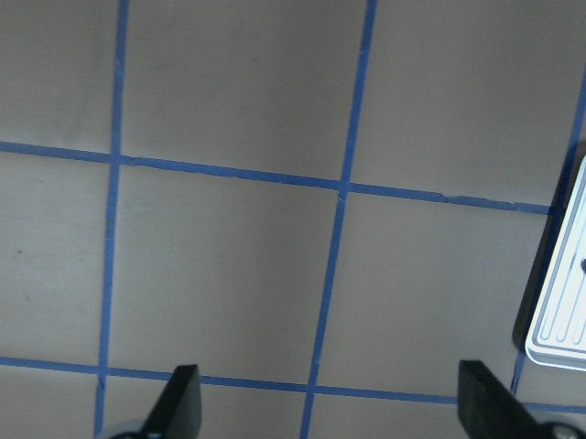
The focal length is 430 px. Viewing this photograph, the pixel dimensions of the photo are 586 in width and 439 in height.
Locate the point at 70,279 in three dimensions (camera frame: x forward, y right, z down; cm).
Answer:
(45.3, -23.8, 6.4)

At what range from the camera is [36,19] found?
0.399 metres

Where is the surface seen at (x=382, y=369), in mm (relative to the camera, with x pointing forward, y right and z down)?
(493, 101, 174)

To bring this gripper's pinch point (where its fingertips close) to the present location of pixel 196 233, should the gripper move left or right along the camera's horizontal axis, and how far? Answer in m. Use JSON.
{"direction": "left", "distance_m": 0.115}

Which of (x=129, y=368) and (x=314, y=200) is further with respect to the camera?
(x=129, y=368)

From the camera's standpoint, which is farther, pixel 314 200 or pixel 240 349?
pixel 240 349

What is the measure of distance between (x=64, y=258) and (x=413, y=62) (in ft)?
1.349

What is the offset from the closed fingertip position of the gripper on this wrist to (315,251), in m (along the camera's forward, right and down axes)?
(0.298, 0.010, -0.024)

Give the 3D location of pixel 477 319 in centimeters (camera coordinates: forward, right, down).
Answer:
(48.4, 20.8, 11.4)

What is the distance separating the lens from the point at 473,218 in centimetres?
46.0

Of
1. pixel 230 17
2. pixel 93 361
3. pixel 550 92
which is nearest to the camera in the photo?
pixel 230 17

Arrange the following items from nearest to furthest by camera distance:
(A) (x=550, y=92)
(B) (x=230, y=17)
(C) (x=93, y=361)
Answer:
1. (B) (x=230, y=17)
2. (A) (x=550, y=92)
3. (C) (x=93, y=361)

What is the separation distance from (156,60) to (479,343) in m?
0.463

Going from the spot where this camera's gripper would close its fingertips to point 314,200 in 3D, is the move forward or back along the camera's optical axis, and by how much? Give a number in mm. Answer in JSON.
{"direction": "forward", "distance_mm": 287}

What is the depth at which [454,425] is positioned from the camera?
512mm

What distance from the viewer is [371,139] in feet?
1.430

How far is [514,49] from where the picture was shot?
1.395ft

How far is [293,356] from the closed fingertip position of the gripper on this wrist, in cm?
33.8

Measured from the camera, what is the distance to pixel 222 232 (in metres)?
0.450

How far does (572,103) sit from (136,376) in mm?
555

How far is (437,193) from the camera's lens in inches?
17.80

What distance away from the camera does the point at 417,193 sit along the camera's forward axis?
1.482ft

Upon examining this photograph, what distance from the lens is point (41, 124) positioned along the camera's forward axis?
41.9 centimetres

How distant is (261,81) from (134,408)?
390mm

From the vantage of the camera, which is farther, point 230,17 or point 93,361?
point 93,361

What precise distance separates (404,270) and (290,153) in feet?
0.586

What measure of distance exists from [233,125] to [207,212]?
93 millimetres
